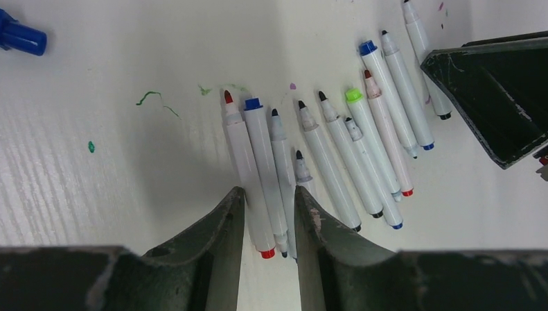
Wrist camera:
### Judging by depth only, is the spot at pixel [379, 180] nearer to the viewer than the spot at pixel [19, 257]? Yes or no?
no

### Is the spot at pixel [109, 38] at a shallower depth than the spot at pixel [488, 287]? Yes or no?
no

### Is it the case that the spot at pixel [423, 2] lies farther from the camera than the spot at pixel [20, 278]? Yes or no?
yes

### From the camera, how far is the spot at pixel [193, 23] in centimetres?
~13.5 centimetres

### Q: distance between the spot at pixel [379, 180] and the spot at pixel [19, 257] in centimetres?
~17.7 centimetres

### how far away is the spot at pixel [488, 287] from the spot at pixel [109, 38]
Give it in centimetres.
~14.2 centimetres

